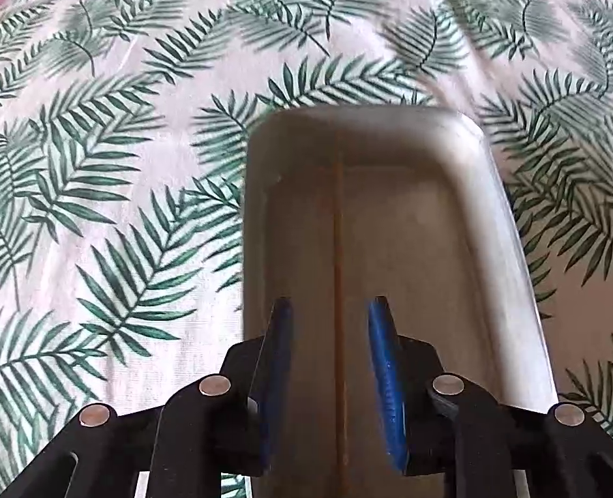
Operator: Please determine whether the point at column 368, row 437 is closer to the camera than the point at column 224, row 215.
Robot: yes
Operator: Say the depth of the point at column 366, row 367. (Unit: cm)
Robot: 19.3cm or so.
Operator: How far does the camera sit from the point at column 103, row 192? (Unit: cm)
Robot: That's 24.1cm.
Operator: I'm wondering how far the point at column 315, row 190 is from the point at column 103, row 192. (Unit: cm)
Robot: I'd say 14.1cm.
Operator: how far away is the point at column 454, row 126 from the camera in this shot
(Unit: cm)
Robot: About 19.6cm.
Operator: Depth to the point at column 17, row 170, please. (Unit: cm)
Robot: The depth is 25.1cm.
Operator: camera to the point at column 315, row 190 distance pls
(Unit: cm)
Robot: Somewhere near 23.2cm.
